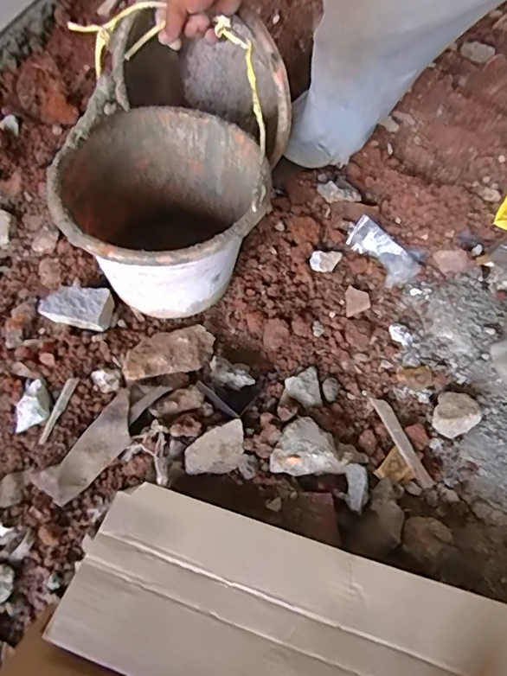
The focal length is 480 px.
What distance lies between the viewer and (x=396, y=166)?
2.942 ft

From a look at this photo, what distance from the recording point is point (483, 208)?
2.663 ft

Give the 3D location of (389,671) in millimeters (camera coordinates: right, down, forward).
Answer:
(126, 307, 445)

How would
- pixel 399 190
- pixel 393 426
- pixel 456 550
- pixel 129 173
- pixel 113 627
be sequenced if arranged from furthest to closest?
1. pixel 399 190
2. pixel 129 173
3. pixel 393 426
4. pixel 456 550
5. pixel 113 627

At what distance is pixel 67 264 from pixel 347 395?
49.3cm

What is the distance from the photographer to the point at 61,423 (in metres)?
0.641

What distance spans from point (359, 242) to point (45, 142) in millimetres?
654

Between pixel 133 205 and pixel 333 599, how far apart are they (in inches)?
25.01

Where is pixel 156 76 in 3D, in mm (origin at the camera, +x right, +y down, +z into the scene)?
(-166, -447, 825)

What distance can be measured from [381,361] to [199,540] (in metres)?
0.363

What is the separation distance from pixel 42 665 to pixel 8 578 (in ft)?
0.376

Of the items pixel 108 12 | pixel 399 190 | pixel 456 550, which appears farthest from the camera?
pixel 108 12

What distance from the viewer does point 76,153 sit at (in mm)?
627

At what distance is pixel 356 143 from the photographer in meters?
0.735

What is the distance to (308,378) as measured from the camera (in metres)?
0.674

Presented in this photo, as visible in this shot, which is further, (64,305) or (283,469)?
(64,305)

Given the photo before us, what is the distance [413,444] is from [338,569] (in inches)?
8.03

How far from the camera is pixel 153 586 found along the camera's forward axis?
48.8 centimetres

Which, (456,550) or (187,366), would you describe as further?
(187,366)

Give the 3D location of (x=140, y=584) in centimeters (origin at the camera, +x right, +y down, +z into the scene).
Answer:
(-11.5, 25.1, 49.0)

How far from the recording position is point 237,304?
74.7 cm

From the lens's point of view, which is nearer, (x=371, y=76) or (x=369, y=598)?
(x=369, y=598)

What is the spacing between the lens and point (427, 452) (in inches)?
25.26
